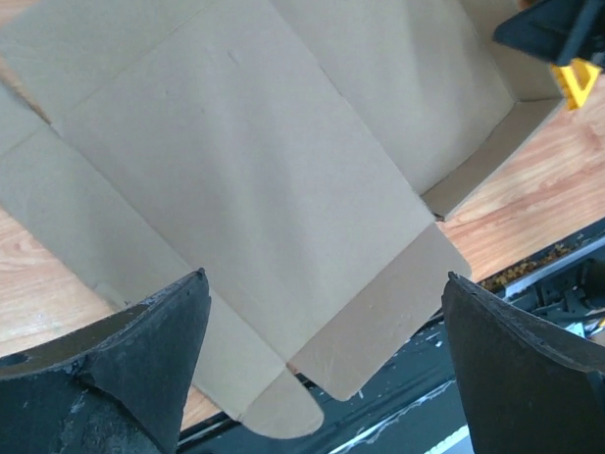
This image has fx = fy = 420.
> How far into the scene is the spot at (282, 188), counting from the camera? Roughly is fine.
15 inches
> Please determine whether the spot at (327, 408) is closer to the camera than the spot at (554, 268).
Yes
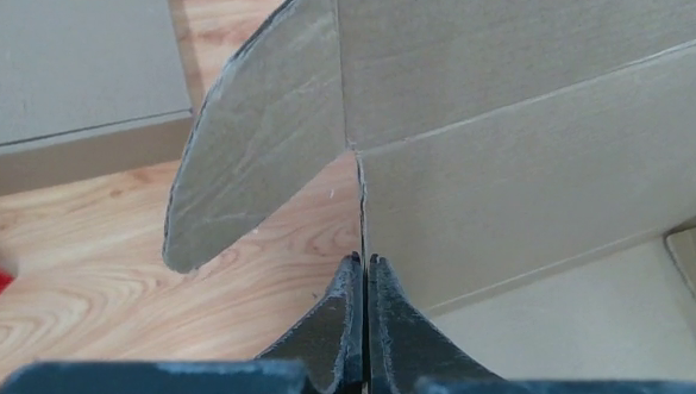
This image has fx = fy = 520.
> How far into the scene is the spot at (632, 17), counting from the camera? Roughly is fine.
5 inches
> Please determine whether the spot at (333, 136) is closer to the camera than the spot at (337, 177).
Yes
